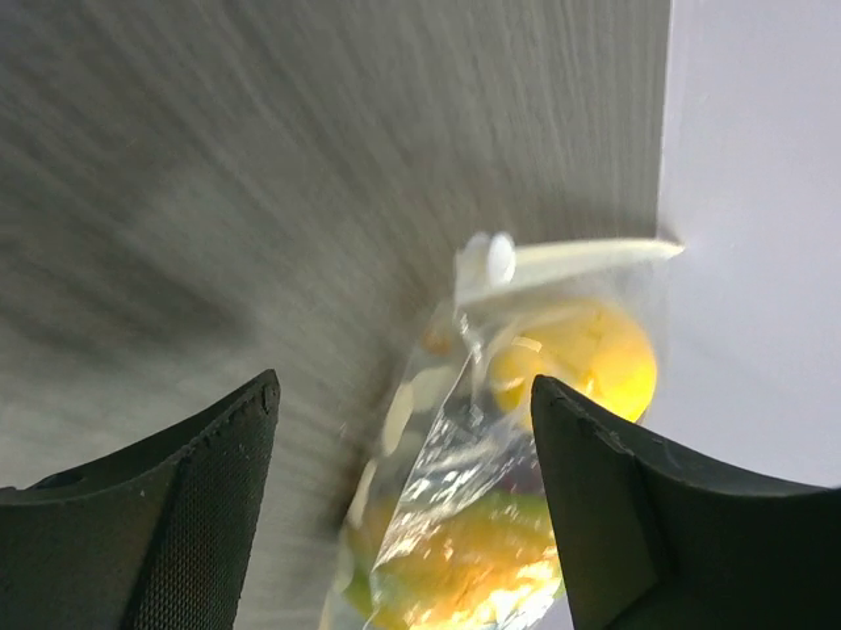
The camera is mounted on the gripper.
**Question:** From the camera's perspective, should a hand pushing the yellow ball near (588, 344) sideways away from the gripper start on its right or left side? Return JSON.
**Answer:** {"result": "left"}

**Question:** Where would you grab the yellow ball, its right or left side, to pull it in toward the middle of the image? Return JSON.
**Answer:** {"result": "left"}

